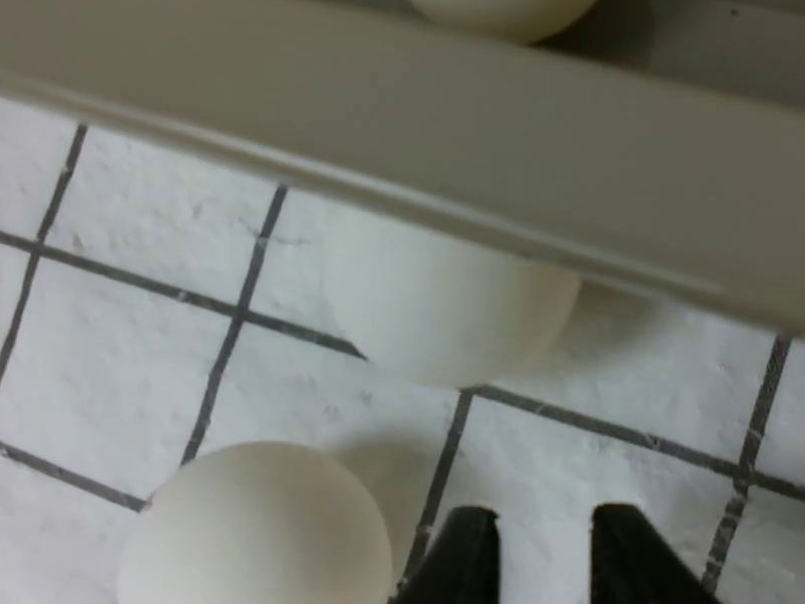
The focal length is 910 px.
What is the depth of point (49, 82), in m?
0.077
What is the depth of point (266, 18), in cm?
7.3
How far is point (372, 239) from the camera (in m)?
0.135
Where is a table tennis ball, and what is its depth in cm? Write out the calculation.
Pixel: (255, 570)
Edges: (121, 564), (391, 564)
Apparent span = 391 - 121 = 270 px
Actual span ≈ 4.0 cm
Distance = focal length × actual span / apparent span = 910 × 4.0 / 270 = 13.5 cm
